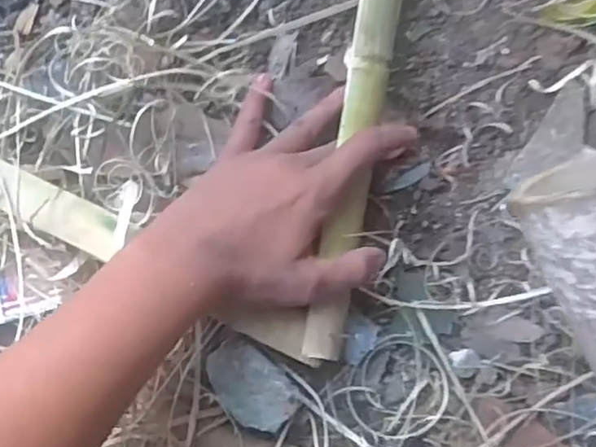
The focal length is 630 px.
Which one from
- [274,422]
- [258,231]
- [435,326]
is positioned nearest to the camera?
[258,231]

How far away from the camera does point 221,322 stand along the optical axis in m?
0.36

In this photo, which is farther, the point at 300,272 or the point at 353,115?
the point at 353,115

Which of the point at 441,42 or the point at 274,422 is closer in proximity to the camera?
the point at 274,422

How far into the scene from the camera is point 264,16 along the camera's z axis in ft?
1.38

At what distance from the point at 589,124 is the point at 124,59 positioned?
28.1 cm

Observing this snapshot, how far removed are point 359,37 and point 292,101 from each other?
5.5 cm

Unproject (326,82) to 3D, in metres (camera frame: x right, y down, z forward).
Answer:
(0.016, -0.090, 0.414)

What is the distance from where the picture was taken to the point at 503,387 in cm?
40.9

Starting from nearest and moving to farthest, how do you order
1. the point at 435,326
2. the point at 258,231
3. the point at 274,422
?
the point at 258,231, the point at 274,422, the point at 435,326

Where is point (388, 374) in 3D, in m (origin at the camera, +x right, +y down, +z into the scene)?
(0.053, 0.093, 0.403)

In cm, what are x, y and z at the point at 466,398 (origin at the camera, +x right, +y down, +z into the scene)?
(9.8, 10.4, 39.8)

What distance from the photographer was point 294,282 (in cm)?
33.7

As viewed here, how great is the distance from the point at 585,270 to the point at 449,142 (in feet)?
0.68

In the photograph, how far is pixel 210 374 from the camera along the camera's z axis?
0.38 meters

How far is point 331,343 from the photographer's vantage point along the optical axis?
14.16 inches

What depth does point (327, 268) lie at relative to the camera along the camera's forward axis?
0.34 meters

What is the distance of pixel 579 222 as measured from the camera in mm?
217

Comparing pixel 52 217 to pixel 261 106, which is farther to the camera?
pixel 261 106

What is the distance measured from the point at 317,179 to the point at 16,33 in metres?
0.22

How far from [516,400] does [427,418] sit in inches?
2.45

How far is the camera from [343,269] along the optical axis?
0.34 metres

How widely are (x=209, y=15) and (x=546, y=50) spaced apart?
0.21m
